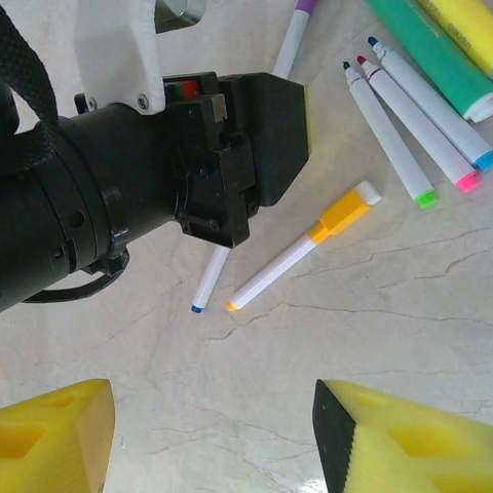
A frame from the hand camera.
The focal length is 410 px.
To separate the blue cap near <490, 159> from the gripper, is it good advice to move the blue cap near <490, 159> toward the camera image's right?
=> yes
Which way should the wrist camera pan, right or left, to bring the blue cap near <490, 159> to the middle of the image?
=> right
